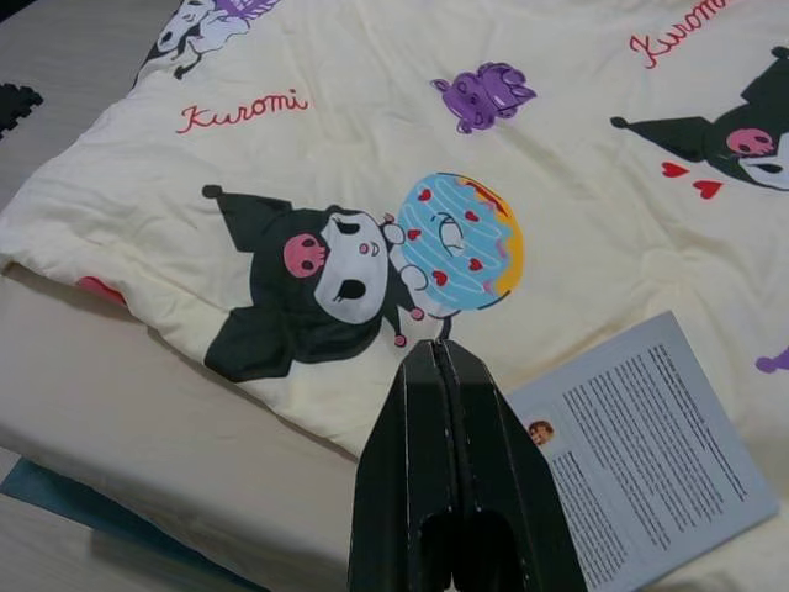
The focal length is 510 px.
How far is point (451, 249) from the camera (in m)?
0.427
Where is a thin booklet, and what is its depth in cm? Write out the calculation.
Position in the image: (660, 450)
Edges: (581, 356), (689, 559)
Span in the image = sqrt((689 - 581)^2 + (559 - 356)^2) = 230 px
Real span: about 13.6 cm
Distance from the camera = focal length * real span / span in the image = 510 * 13.6 / 230 = 30.2 cm
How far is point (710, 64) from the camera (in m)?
0.530
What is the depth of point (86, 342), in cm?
44.4
